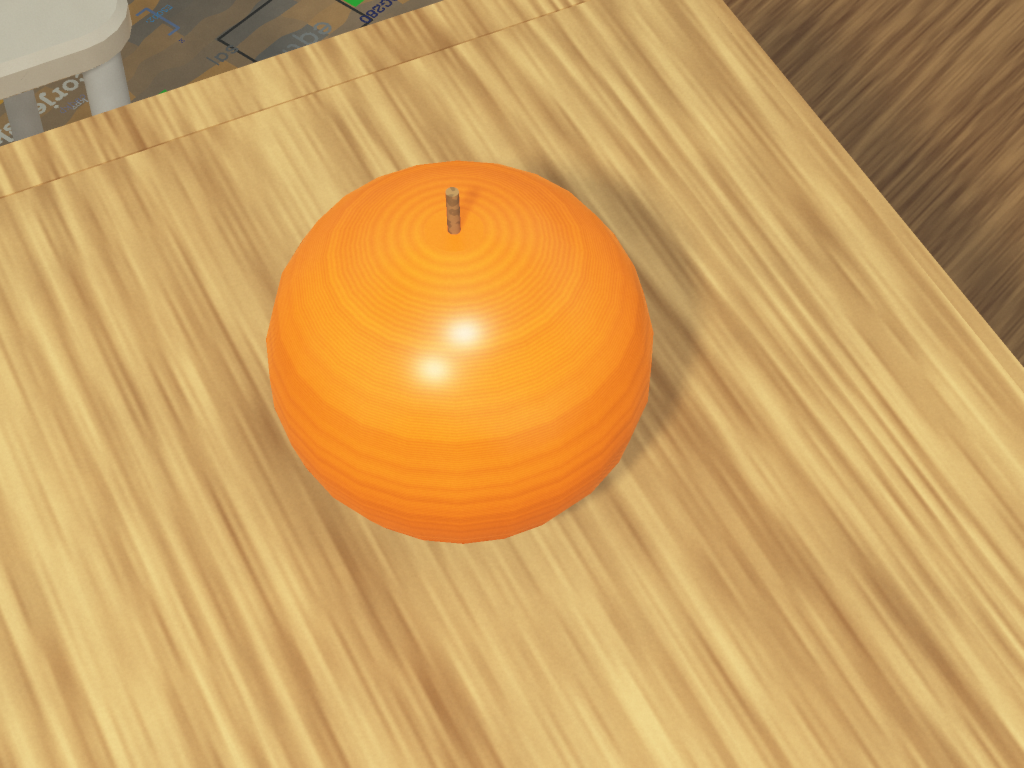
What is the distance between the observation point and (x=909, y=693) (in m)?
0.428

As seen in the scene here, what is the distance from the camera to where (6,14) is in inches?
57.46

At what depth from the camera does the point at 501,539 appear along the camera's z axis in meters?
0.453

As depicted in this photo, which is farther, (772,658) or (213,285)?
(213,285)

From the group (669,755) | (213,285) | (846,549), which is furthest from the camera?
(213,285)

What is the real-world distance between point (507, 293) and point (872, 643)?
0.342 feet

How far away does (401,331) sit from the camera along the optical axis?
40.3 centimetres

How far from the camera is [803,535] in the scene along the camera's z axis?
0.452m

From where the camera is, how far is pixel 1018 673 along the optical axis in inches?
16.95

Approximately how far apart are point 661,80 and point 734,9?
36.9cm

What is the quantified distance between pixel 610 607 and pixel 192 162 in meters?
0.159

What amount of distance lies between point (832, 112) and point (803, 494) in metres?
0.423

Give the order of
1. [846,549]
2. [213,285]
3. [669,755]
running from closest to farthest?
[669,755], [846,549], [213,285]

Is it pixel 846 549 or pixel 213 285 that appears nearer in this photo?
pixel 846 549

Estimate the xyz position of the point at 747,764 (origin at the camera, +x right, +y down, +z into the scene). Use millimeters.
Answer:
(45, 73, 419)

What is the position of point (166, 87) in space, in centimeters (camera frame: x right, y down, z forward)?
(-32.7, -28.1, 208.0)

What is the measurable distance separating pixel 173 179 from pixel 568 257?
0.465 feet

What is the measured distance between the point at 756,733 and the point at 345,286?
0.117 meters

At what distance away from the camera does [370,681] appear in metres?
0.432

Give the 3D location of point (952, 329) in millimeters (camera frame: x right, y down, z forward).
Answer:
(98, -12, 486)

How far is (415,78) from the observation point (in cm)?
54.0

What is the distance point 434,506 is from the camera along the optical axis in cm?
41.5
